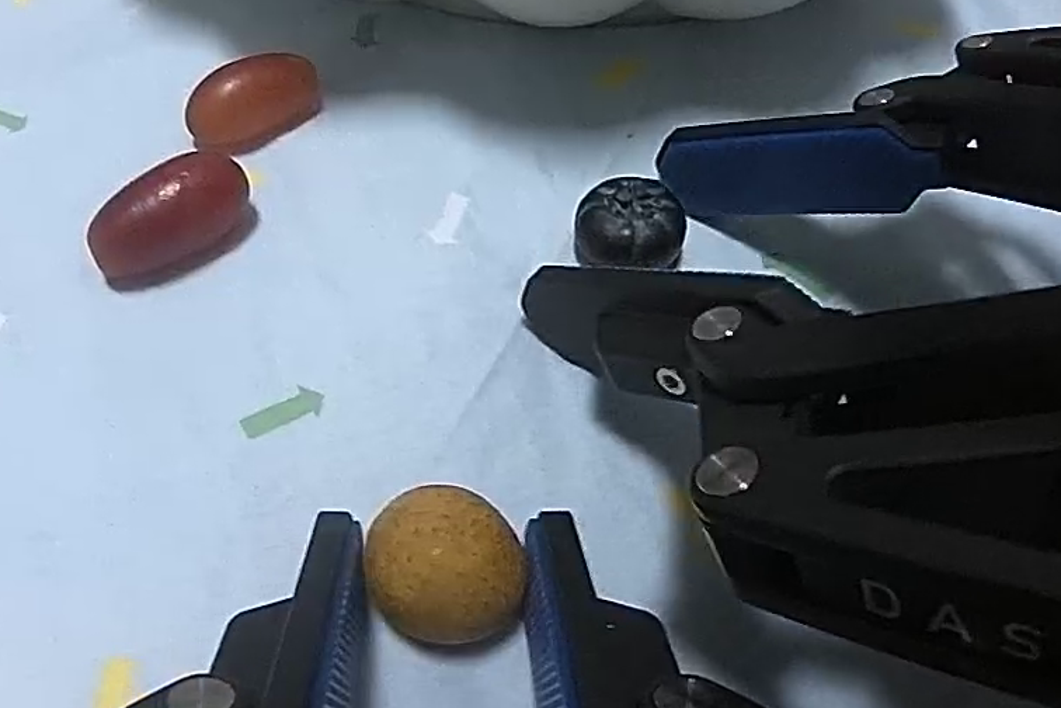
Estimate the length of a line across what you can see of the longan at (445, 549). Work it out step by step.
Actual size: about 2.3 cm
Endpoints: (445, 485), (445, 651)
Apparent size = 651 - 485 = 166 px
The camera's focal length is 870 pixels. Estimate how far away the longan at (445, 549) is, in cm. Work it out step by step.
Depth = focal length * actual size / apparent size = 870 * 2.3 / 166 = 12.1 cm
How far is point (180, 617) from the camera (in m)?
0.122
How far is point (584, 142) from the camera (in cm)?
18.5
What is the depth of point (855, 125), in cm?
13.4
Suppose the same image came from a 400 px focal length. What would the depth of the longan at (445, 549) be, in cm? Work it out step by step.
Depth = focal length * actual size / apparent size = 400 * 2.3 / 166 = 5.5 cm
